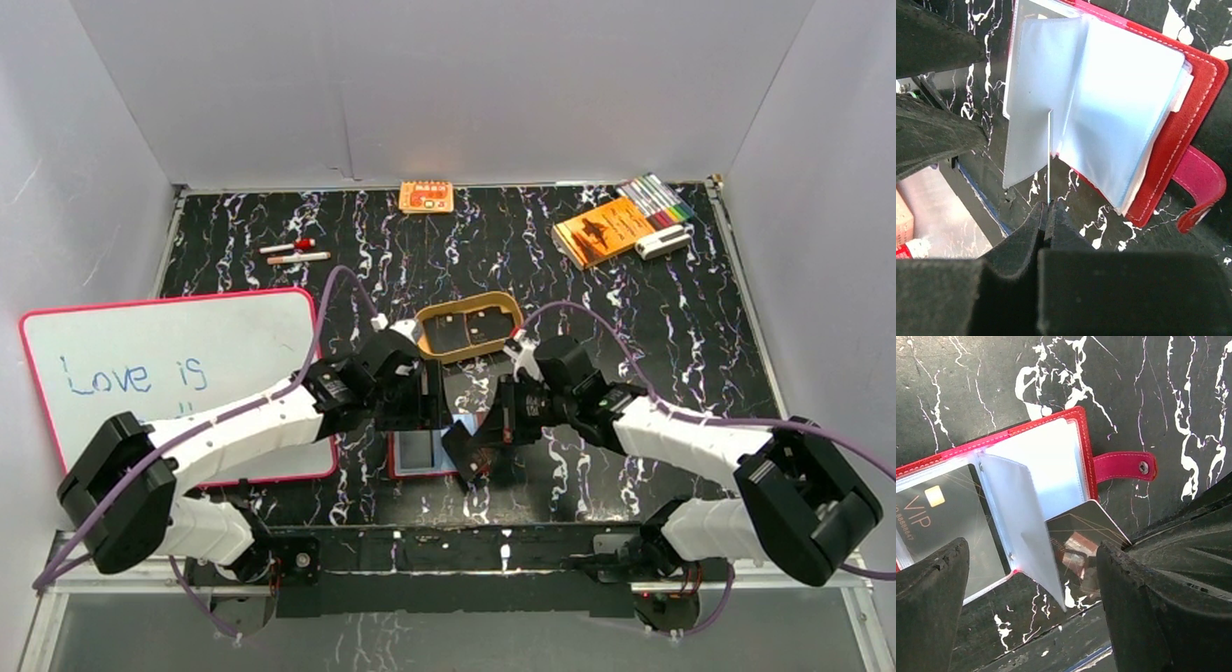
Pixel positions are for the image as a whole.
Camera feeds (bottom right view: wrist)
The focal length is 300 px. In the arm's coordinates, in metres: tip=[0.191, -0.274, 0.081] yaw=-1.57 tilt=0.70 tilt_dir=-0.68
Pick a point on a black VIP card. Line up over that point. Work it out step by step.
Black VIP card: pixel (934, 517)
Where the gripper would land: (995, 510)
Gap right in the image ≈ -0.037 m
Gap up in the image ≈ 0.002 m
Image right, in the arm's axes = (cos(yaw), sin(yaw)) = (cos(-1.57), sin(-1.57)) = (0.001, -1.000)
Image up, in the arm's axes = (-sin(yaw), cos(yaw)) = (1.000, 0.001)
Move = gap right * image right + gap up * image up = -0.037 * (0.001, -1.000) + 0.002 * (1.000, 0.001) = (0.002, 0.037) m
Goal = tip + move = (0.191, -0.274) + (0.002, 0.037) = (0.193, -0.237) m
Distance to move = sqrt(0.002^2 + 0.037^2) = 0.037 m
Already lined up (within 0.02 m)? 0.037 >= 0.02, so no
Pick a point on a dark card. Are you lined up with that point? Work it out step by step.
Dark card: pixel (1088, 536)
Where the gripper would land: (995, 510)
Gap right in the image ≈ 0.041 m
Gap up in the image ≈ -0.008 m
Image right, in the arm's axes = (cos(yaw), sin(yaw)) = (cos(-1.57), sin(-1.57)) = (0.001, -1.000)
Image up, in the arm's axes = (-sin(yaw), cos(yaw)) = (1.000, 0.001)
Move = gap right * image right + gap up * image up = 0.041 * (0.001, -1.000) + (-0.008) * (1.000, 0.001) = (-0.008, -0.041) m
Goal = tip + move = (0.191, -0.274) + (-0.008, -0.041) = (0.183, -0.315) m
Distance to move = sqrt((-0.008)^2 + (-0.041)^2) = 0.042 m
Lined up (within 0.02 m)? 0.042 >= 0.02, so no
